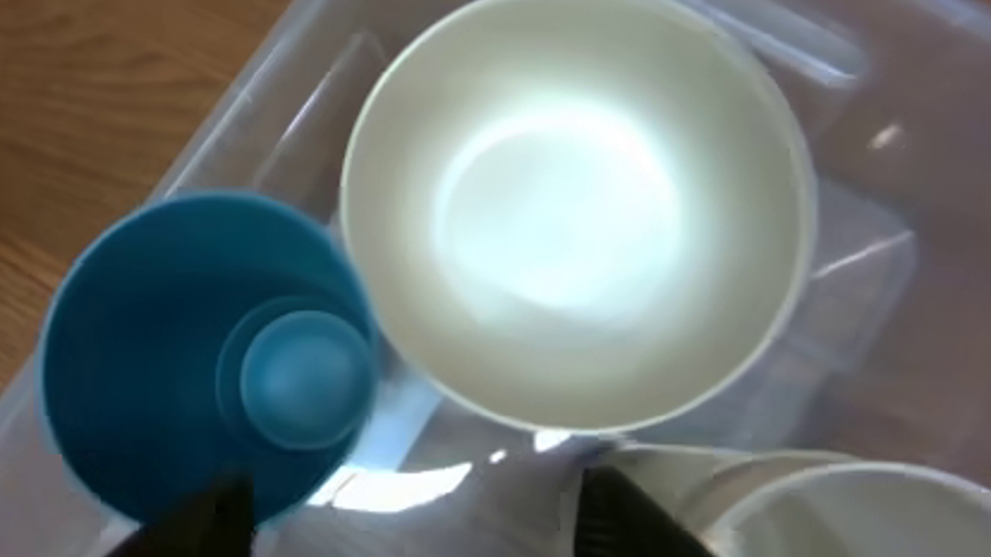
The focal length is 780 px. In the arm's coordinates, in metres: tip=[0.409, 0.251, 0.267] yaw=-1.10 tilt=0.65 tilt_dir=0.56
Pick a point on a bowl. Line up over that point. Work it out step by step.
Bowl: at (573, 197)
Spot straight below the gripper: (443, 435)
Offset right in the image ≈ 0.059 m
Offset up in the image ≈ 0.105 m
Image right, in the arm's axes = (cos(yaw), sin(yaw)) = (cos(-1.10), sin(-1.10)) = (0.454, -0.891)
Image up, in the arm's axes = (-sin(yaw), cos(yaw)) = (0.891, 0.454)
Move = offset right × image right + offset up × image up = 0.059 × (0.454, -0.891) + 0.105 × (0.891, 0.454) = (0.120, -0.005) m
Goal = tip + move = (0.409, 0.251) + (0.120, -0.005) = (0.529, 0.246) m
Distance to move = √(0.120² + (-0.005)²) = 0.120 m
Lined up before the move (within 0.02 m)? 0.120 ≥ 0.02, so no
